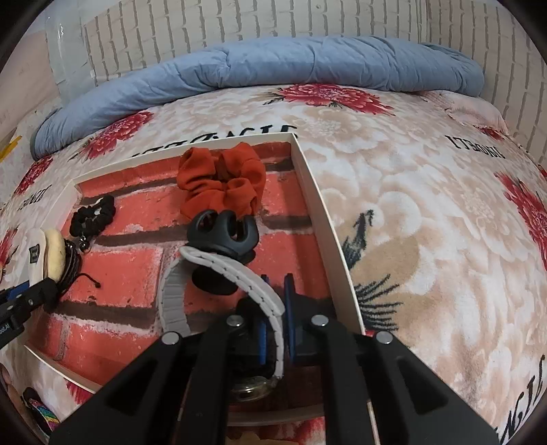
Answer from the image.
Find the distance between the spot at (389, 148) and the camera. (in m) -> 0.238
The spot at (266, 43) is how far from the camera (m)? -> 0.485
Would the spot at (111, 315) be farther from the viewpoint than the spot at (333, 138)? Yes or no? -> no
Which lies at the greater depth: the spot at (345, 190) or the spot at (412, 264)? -> spot at (345, 190)
distance camera the spot at (393, 286)
(in m) -> 0.130
What distance is there between the spot at (333, 138) and the spot at (345, 190) (m)? -> 0.104
